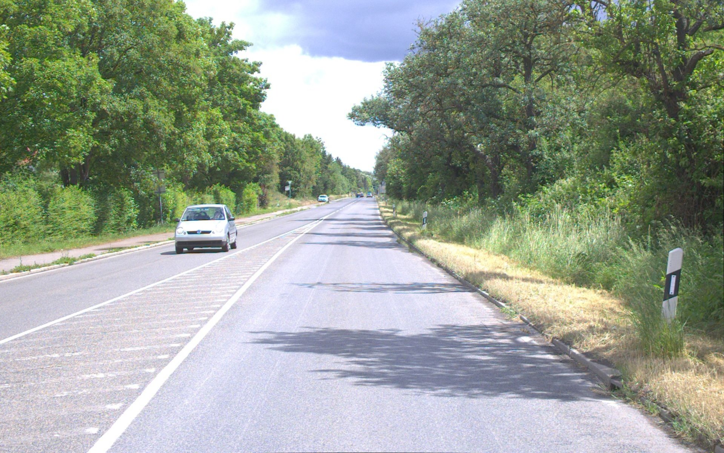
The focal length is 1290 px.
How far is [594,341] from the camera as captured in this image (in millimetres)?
12820

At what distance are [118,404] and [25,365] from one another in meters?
2.62

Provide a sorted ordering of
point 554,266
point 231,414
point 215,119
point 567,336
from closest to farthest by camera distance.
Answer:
point 231,414
point 567,336
point 554,266
point 215,119

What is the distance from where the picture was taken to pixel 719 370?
37.7ft

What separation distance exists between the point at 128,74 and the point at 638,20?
3698 cm

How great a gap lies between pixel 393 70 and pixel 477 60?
37.3 feet

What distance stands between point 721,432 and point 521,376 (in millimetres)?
3710

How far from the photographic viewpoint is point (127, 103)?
175 feet

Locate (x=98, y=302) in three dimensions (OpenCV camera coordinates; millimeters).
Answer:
(-4043, 1237, 19986)

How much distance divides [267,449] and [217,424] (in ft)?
3.09

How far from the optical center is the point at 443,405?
32.5 feet

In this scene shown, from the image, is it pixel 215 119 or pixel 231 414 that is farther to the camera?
pixel 215 119

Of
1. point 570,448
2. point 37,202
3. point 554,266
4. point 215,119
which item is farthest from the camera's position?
point 215,119

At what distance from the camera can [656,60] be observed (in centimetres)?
2224

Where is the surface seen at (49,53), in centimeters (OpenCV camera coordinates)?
(-1069, -576, 4456)

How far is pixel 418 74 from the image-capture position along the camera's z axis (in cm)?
5611

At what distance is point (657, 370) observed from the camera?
10618mm

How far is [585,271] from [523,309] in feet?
22.0

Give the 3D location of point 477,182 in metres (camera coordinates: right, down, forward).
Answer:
(6.93, -2.29, 76.16)

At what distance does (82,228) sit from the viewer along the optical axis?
48637 millimetres

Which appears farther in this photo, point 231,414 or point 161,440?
point 231,414

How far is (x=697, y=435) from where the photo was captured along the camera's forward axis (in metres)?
8.25

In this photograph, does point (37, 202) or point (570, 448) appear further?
point (37, 202)
